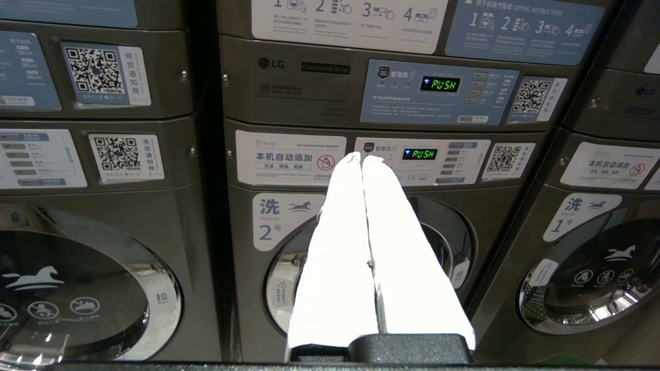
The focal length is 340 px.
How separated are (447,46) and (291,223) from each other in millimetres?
430

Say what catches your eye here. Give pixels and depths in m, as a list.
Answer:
- washer control panel (420, 154): 0.643 m

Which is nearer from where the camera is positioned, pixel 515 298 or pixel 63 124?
pixel 63 124

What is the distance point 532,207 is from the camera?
0.817 m

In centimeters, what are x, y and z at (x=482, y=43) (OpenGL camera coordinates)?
(25.0, 23.7, -54.2)

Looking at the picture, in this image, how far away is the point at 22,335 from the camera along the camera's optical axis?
734 millimetres

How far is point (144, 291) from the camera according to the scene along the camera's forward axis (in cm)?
74.8

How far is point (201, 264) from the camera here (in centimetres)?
76.3

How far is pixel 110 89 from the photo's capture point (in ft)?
1.633

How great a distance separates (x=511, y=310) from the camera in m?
1.011

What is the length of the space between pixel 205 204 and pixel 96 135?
22.7 centimetres

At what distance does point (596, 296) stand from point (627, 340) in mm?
468

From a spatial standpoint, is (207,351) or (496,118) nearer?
(496,118)

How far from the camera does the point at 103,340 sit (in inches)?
31.57

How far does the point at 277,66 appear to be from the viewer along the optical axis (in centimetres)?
51.2

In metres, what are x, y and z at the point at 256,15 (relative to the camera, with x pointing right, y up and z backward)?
(-0.101, 0.243, -0.471)

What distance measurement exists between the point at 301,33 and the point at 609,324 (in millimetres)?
1377

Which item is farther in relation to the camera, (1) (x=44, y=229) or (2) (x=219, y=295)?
(2) (x=219, y=295)
